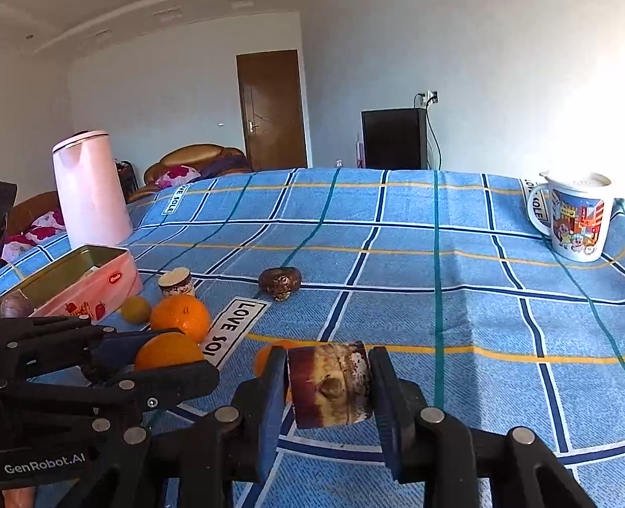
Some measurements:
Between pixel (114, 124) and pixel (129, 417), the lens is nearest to pixel (129, 417).
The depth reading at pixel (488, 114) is one hundred seventeen centimetres.
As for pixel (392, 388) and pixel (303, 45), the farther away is pixel (303, 45).
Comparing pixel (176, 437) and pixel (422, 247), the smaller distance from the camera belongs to pixel (176, 437).
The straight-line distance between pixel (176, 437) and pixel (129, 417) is four centimetres.
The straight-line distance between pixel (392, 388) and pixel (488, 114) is one hundred fifty-one centimetres.
